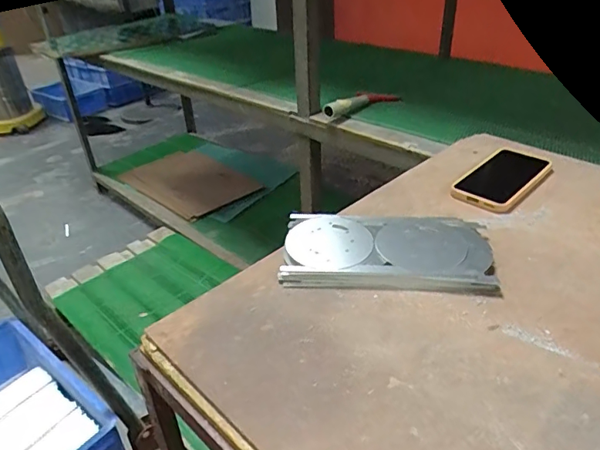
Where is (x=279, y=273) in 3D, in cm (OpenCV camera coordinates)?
(-2.1, 5.0, 50.0)

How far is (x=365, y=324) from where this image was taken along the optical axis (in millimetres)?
448

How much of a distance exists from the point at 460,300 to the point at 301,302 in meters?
0.16

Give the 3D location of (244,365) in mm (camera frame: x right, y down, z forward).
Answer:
(-48, 122, 416)

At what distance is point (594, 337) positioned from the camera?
1.405 feet

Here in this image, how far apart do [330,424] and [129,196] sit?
80.59 inches

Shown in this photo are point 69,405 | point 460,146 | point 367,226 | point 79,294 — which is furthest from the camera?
point 79,294

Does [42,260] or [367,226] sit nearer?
[367,226]

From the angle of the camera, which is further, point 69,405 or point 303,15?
point 69,405

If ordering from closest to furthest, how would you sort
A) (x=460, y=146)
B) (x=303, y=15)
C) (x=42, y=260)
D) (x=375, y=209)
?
(x=375, y=209) < (x=460, y=146) < (x=303, y=15) < (x=42, y=260)

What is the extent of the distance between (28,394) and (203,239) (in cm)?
96.5

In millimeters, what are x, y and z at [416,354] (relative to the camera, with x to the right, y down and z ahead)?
(101, 113, 418)

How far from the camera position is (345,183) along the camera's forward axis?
108.2 cm

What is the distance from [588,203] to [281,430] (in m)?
0.48

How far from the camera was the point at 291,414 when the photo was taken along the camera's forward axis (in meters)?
0.37

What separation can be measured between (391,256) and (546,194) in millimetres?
263

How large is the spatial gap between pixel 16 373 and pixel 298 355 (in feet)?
3.47

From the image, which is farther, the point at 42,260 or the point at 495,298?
the point at 42,260

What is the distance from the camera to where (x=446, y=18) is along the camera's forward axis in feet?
4.27

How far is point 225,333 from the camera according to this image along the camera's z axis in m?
0.45

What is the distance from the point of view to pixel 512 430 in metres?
0.36

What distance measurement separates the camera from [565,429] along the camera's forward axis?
355 millimetres

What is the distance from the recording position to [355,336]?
1.431 feet
